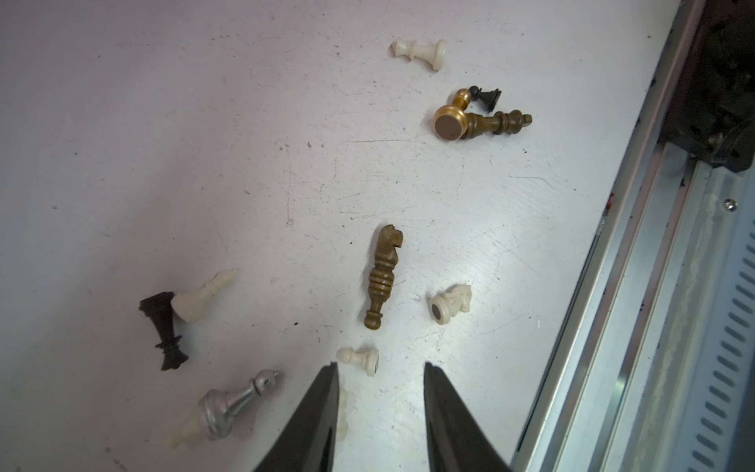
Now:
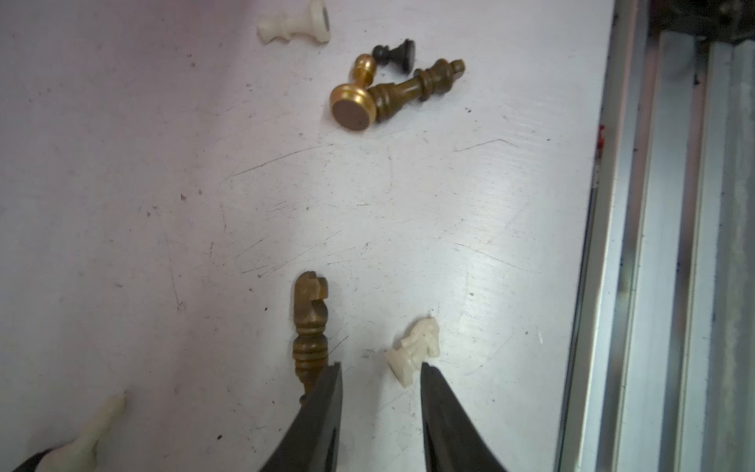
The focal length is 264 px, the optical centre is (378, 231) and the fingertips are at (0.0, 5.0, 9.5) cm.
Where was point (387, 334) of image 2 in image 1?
[433, 288]
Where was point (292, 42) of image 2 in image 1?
[412, 62]
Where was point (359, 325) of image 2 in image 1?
[414, 275]
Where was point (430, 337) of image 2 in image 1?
[466, 297]
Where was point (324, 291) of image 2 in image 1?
[401, 241]
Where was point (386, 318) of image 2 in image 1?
[435, 277]
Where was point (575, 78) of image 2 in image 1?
[602, 154]
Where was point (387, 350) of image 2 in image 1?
[431, 299]
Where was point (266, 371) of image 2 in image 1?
[340, 287]
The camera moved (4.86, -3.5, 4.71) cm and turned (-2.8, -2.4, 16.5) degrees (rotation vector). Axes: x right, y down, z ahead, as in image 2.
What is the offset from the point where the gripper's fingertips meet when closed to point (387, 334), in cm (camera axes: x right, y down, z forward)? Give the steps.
Same point in image 1: (433, 288)
Lens distortion: small
With the camera's turn undone = (433, 288) rotated by (2.8, 2.4, -16.5) degrees = (456, 256)
Shift in y = 256 − 334 = -78 px
Pixels from centre = 256 − 231 = 25 px
Depth = (focal length × move down − pixels from centre × move ahead) ÷ shift = (264 × (-3.5) − 25 × 4.71) ÷ (-78) = (-924 − 117.75) ÷ (-78) = -1041.75 ÷ (-78) = 13.4 cm
Right of the camera ≈ 0.5 cm
Down from the camera ≈ 4.8 cm
Offset = (right, down, depth) − fingertips = (0.5, 4.8, 13.4) − (0.0, 5.0, 9.5) = (0.5, -0.2, 3.9) cm
Is that point where the fingertips would close? no
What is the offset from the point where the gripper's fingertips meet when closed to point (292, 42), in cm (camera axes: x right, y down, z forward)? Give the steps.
Same point in image 1: (412, 62)
Lens distortion: small
With the camera's turn undone = (412, 62) rotated by (2.8, 2.4, -16.5) degrees = (371, 38)
Shift in x = 371 − 292 = 79 px
Pixels from centre = 371 − 378 = -7 px
Depth = (focal length × move right − pixels from centre × move ahead) ÷ shift = (264 × 4.86 − (-7) × 4.71) ÷ 79 = (1283.04 − (-32.97)) ÷ 79 = 1316.01 ÷ 79 = 16.7 cm
Right of the camera ≈ -5.4 cm
Down from the camera ≈ -11.3 cm
Offset = (right, down, depth) − fingertips = (-5.4, -11.3, 16.7) − (0.0, 5.0, 9.5) = (-5.4, -16.3, 7.2) cm
Is that point where the fingertips would close? no
